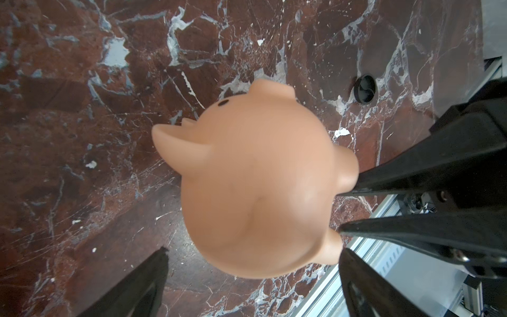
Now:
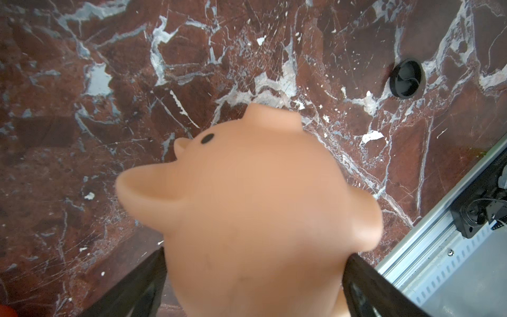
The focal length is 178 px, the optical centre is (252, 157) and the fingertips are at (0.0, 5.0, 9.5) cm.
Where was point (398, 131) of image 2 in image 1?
[360, 130]
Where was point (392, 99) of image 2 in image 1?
[355, 104]
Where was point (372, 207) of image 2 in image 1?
[351, 160]
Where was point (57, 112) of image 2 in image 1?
[70, 77]
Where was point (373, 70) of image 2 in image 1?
[342, 79]
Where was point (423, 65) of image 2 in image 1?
[376, 81]
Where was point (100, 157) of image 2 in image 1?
[107, 125]
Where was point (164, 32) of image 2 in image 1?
[181, 20]
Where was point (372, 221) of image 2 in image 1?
[350, 171]
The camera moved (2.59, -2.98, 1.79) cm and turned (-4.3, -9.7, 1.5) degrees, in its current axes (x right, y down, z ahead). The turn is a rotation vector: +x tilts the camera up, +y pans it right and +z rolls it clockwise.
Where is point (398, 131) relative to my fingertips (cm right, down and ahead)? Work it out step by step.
In image 1: (360, 130)
Lens distortion: small
With the camera's turn undone = (360, 130) rotated by (4.3, 9.7, -1.5) degrees = (408, 108)
Disparity in y = 108 - 131 = -23 px
Pixels from centre = 108 - 157 = -49 px
Depth = (focal length * move down - pixels from centre * move ahead) / disparity = (178 * (-2.98) - (-49) * 1.79) / (-23) = (-530.44 - (-87.71)) / (-23) = -442.73 / (-23) = 19.2 cm
Right of the camera = (x - centre x) * depth / focal length = (398 - 252) * 19.2 / 178 = 15.7 cm
Down from the camera = (y - centre y) * depth / focal length = (131 - 157) * 19.2 / 178 = -2.8 cm
From the fingertips = (right, down, depth) - fingertips = (15.7, -2.8, 19.2) - (0.0, 5.0, 9.5) = (15.7, -7.8, 9.7) cm
Would closing now pinch that exact spot? no
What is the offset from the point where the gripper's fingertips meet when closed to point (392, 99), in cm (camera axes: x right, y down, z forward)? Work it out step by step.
In image 1: (355, 104)
Lens distortion: small
With the camera's turn undone = (355, 104) rotated by (4.3, 9.7, -1.5) degrees = (402, 78)
Disparity in y = 78 - 99 = -21 px
Pixels from centre = 78 - 157 = -79 px
Depth = (focal length * move down - pixels from centre * move ahead) / disparity = (178 * (-2.98) - (-79) * 1.79) / (-21) = (-530.44 - (-141.41)) / (-21) = -389.03 / (-21) = 18.5 cm
Right of the camera ≈ 14.5 cm
Down from the camera ≈ -5.7 cm
From the fingertips = (right, down, depth) - fingertips = (14.5, -5.7, 18.5) - (0.0, 5.0, 9.5) = (14.5, -10.7, 9.0) cm
Would closing now pinch that exact spot? no
